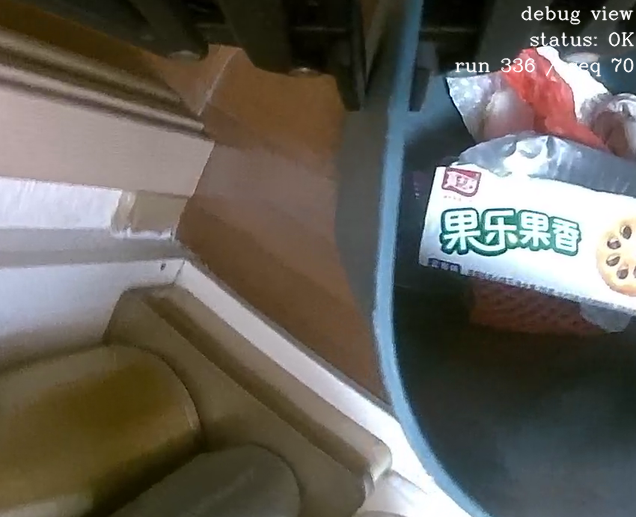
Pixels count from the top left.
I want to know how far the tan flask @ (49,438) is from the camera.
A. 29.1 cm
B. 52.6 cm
A.
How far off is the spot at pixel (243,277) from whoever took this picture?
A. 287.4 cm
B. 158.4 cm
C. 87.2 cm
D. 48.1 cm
D.
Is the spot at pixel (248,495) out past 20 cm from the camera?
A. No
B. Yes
B.
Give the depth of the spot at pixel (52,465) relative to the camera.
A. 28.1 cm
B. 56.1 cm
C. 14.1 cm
A.
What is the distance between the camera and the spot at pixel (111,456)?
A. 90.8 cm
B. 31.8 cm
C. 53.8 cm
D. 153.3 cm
B.
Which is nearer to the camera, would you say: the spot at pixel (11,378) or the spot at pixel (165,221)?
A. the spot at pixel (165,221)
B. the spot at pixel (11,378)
B.
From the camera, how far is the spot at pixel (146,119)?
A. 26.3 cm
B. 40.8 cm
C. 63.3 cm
B.
